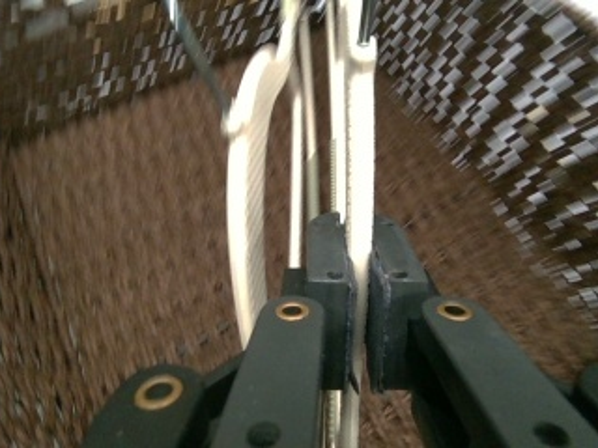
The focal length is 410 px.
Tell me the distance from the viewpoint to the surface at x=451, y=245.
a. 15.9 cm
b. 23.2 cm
b
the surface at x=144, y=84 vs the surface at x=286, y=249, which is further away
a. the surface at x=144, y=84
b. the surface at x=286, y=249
a
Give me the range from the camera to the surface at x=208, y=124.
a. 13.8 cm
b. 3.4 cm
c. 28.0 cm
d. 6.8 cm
c
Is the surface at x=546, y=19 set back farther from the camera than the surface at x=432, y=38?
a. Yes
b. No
b
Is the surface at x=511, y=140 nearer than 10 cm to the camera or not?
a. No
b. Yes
a
